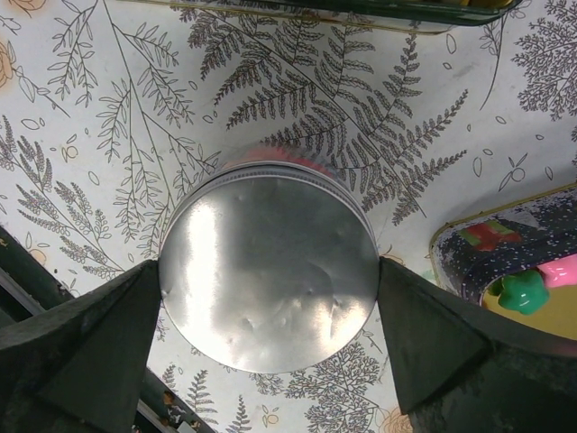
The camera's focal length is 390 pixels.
**Which is at less depth: the silver lid at pixel (270,226) or the spot at pixel (66,133)? Reply in plain English.**
The silver lid at pixel (270,226), by the look of it.

**how far away is the spot at pixel (485,147) from the camera in this shot
Reply in plain English.**
The camera is 194 mm from the spot at pixel (485,147).

**How far does the spot at pixel (471,411) lie from the point of view of this shot? Reply in plain English.**
79 mm.

**closer one? the spot at pixel (7,244) / the spot at pixel (529,352)
Reply in plain English.**
It's the spot at pixel (529,352).

**Say the depth of the spot at pixel (16,223). Reply in plain English.**
Close to 205 mm.

**Give me the range from the camera to the spot at pixel (296,191). Reply in plain English.**
About 127 mm.

**Using depth, how far is the silver lid at pixel (270,226) from the spot at pixel (7,244)? Reply in plain English.**
Roughly 175 mm in a straight line.

**Estimate, in the real 3D scene, the distance from the spot at pixel (485,147) to the spot at pixel (16,223). Reply in plain English.**
Just about 248 mm.

